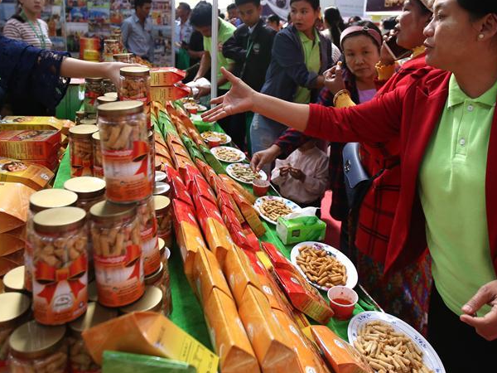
<question>Not the length, the width: how wide is the snack in clear jar at (59, 265)?</question>
<answer>7.6 centimeters</answer>
<question>What is the longest dimension of the snack in clear jar at (59, 265)?</question>
<answer>16.1 centimeters</answer>
<question>From where this photo was taken, how far away is the snack in clear jar at (59, 265)?</question>
<answer>64.5 centimeters</answer>
<question>Length of the jar lid at (36, 340) (longest side)?</question>
<answer>7.8 centimeters</answer>
<question>The white plate at (333, 254) — real length?</question>
<answer>20.6 centimeters</answer>
<question>What's the span of the plate of fried snacks at (324, 265) along its longest direction?</question>
<answer>21.4 centimeters</answer>
<question>depth of the jar lid at (36, 340)</question>
<answer>65.3 centimeters</answer>
